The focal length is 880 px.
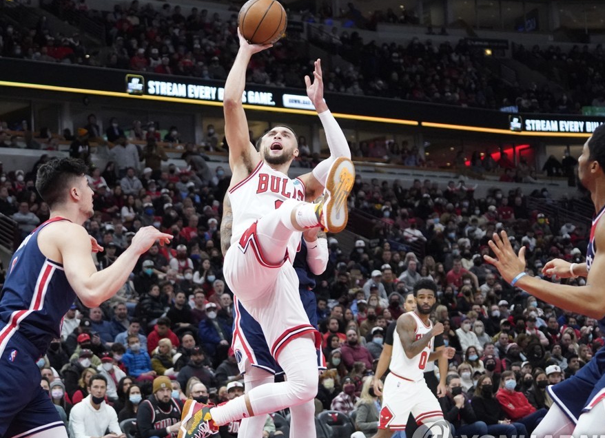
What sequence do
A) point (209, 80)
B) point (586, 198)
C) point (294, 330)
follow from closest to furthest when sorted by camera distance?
point (294, 330)
point (209, 80)
point (586, 198)

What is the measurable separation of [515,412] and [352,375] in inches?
97.2

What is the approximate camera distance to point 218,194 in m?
21.6

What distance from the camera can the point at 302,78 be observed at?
2909 cm

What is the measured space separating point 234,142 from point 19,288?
6.47ft

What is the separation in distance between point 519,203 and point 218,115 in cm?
1063

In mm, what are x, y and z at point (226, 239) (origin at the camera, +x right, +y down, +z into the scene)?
(-576, 154, 6648)

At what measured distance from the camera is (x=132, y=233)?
17101 millimetres

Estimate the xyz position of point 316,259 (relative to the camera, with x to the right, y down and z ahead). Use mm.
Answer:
(107, 312, 6670)

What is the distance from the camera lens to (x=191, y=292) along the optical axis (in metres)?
15.6

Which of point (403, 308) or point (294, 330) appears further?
point (403, 308)

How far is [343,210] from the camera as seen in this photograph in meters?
5.29

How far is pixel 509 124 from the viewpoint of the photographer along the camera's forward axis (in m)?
32.6

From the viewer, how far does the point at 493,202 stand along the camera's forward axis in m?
27.8

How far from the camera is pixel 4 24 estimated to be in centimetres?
2474

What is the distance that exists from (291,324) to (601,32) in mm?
38122

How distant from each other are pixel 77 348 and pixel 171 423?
236 cm

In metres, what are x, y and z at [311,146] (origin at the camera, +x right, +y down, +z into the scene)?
(0.32, -2.70, 32.64)

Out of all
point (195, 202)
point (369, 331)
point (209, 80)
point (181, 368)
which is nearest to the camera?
point (181, 368)

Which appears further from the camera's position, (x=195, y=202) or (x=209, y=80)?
(x=209, y=80)

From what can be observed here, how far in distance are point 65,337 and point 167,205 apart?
19.8ft

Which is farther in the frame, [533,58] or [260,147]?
[533,58]

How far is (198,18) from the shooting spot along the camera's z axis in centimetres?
2957
